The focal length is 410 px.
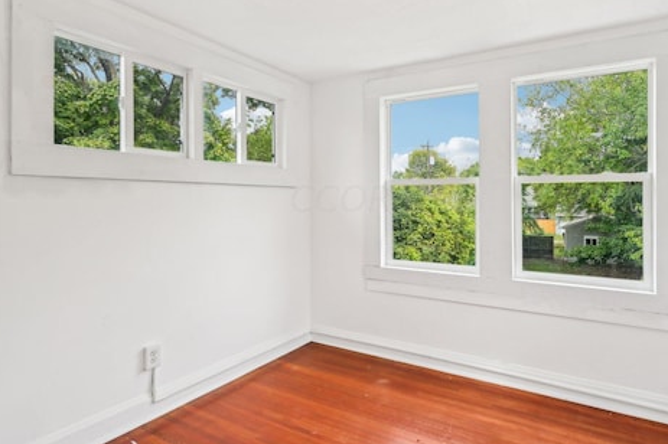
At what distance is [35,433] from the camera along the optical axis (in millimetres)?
2236

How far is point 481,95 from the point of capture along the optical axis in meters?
2.90

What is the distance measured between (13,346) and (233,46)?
7.14 ft

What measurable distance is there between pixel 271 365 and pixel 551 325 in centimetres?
216

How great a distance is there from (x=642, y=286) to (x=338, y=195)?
2404 mm

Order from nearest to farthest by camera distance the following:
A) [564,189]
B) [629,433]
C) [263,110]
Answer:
1. [629,433]
2. [564,189]
3. [263,110]

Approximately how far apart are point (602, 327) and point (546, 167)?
44.2 inches

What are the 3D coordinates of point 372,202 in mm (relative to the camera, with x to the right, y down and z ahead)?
(349, -174, 3509)

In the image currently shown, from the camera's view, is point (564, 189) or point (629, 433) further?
point (564, 189)

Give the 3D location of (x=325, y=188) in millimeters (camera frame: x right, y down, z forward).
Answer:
(-63, -319, 3787)

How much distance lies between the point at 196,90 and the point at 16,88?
3.32 ft

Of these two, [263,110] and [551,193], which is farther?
[263,110]

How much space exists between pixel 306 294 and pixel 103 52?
2440mm

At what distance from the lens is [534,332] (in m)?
2.76

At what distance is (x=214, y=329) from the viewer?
308 cm

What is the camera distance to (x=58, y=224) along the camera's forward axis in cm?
227

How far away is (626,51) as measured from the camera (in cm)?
230

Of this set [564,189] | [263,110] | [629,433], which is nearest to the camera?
[629,433]

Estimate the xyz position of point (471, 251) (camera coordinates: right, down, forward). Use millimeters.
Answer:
(1091, 231, 3145)

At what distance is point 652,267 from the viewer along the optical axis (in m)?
2.38

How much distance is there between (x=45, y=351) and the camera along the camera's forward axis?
7.40 feet

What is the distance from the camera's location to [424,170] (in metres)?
3.33

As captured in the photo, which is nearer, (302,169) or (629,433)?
(629,433)
